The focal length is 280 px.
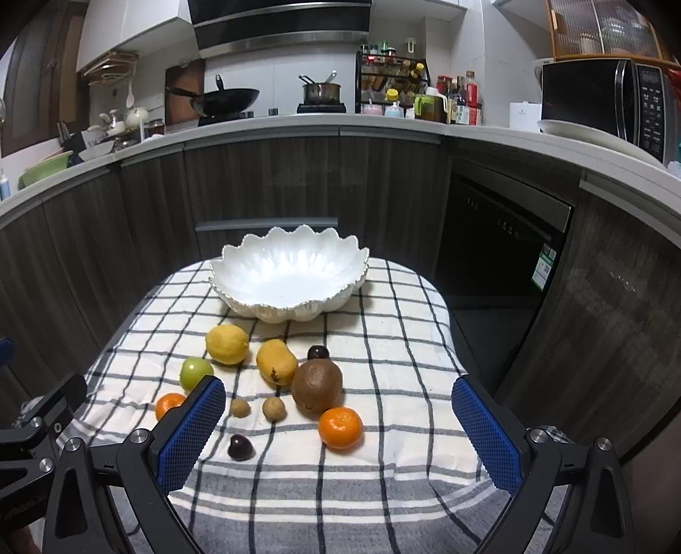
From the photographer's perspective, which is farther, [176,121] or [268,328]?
[176,121]

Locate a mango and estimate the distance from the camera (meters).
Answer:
[277, 362], 0.313 meters

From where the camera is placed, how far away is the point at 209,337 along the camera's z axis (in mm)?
331

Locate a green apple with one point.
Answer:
(195, 372)

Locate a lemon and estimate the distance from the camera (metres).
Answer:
(227,344), 0.323 metres

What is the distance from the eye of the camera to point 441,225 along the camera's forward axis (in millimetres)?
1006

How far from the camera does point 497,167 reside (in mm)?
579

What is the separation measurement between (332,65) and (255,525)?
1.655m

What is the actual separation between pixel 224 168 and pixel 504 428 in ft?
3.491

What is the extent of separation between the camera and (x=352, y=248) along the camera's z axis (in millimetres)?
535

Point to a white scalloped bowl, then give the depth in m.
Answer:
[289, 275], 0.548 m

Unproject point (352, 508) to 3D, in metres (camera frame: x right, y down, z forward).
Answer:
(0.012, 0.211, 0.187)

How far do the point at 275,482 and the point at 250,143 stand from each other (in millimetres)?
971

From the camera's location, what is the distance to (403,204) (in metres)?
0.986

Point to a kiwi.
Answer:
[317, 385]

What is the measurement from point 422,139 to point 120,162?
48.31 inches

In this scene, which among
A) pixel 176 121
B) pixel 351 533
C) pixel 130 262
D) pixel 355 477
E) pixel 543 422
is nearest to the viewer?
pixel 351 533

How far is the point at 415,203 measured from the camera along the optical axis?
980 millimetres

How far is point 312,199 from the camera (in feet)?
3.206

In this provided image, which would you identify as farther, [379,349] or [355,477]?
[379,349]

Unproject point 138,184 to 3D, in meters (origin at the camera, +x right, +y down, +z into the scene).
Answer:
(-0.851, -0.411, 0.889)

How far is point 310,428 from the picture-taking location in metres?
0.269

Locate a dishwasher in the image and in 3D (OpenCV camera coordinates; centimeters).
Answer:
[504, 243], at (39.4, -8.6, 57.8)
